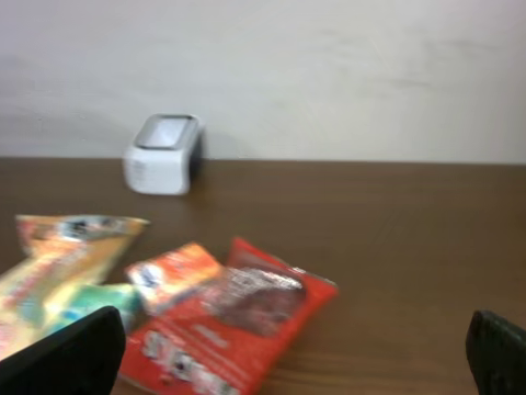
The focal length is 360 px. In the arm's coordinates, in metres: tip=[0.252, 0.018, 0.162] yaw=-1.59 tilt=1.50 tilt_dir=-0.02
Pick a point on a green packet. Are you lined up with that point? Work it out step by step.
Green packet: pixel (95, 296)
Where the gripper would land if lowered vertically: below the picture
Gap right in the picture ≈ -0.178 m
Gap up in the picture ≈ 0.160 m
Picture right, in the arm's axes = (cos(yaw), sin(yaw)) = (cos(-1.59), sin(-1.59)) = (-0.019, -1.000)
Picture up, in the arm's axes = (-sin(yaw), cos(yaw)) = (1.000, -0.019)
Move = gap right · picture right + gap up · picture up = -0.178 · (-0.019, -1.000) + 0.160 · (1.000, -0.019) = (0.163, 0.175) m
New position = tip + move = (0.252, 0.018) + (0.163, 0.175) = (0.415, 0.193) m
Length of the move = √(0.163² + 0.175²) = 0.239 m
Lined up (within 0.02 m)? 0.239 ≥ 0.02, so no
